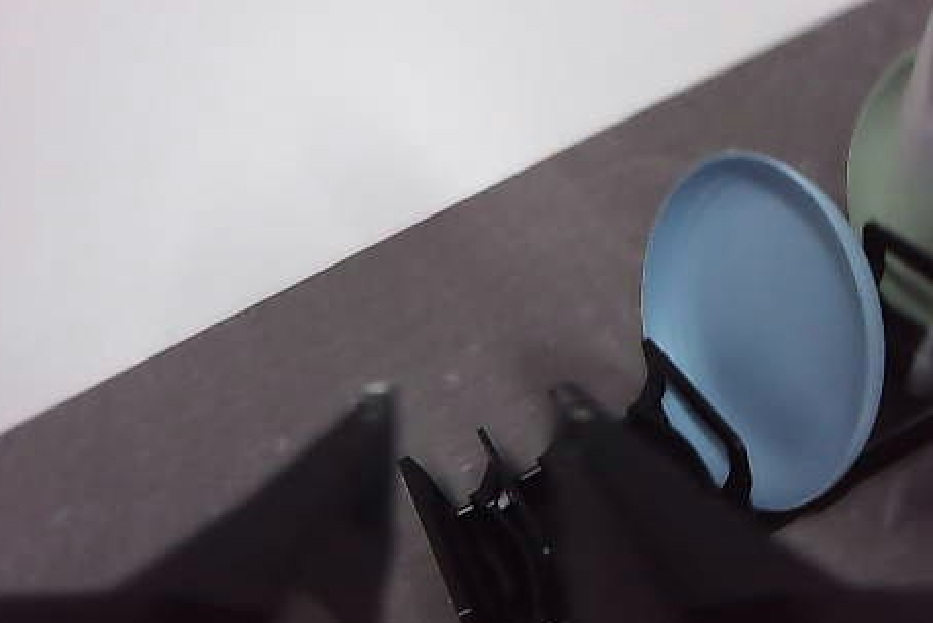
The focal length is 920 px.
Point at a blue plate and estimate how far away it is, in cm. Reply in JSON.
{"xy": [760, 303], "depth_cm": 54.9}
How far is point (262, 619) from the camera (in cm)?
7.4
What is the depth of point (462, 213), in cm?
90.5
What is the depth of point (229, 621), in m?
0.067
